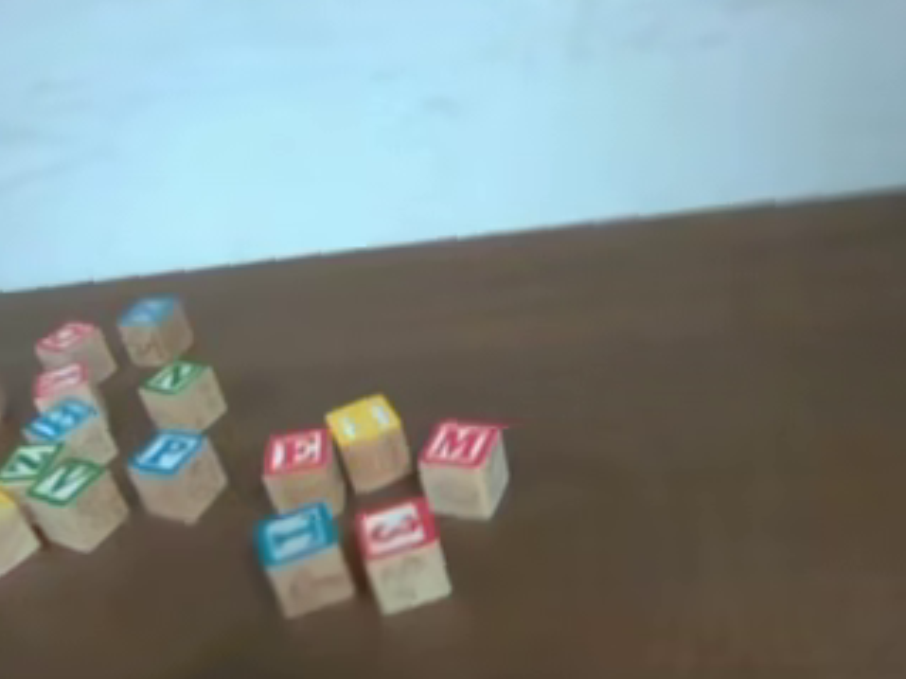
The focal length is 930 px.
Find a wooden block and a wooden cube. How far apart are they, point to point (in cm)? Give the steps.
Wooden block: pixel (396, 532), depth ≈ 37.0 cm
Wooden cube: pixel (296, 538), depth ≈ 37.7 cm
Offset across the image ≈ 4.1 cm
Depth offset = 37.7 - 37.0 = 0.7 cm
Straight-line distance = √(offset across the image² + depth offset²) = √(4.1² + 0.7²) = 4.2 cm
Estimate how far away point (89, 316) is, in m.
0.66
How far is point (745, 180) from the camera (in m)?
0.61
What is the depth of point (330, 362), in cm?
54.7
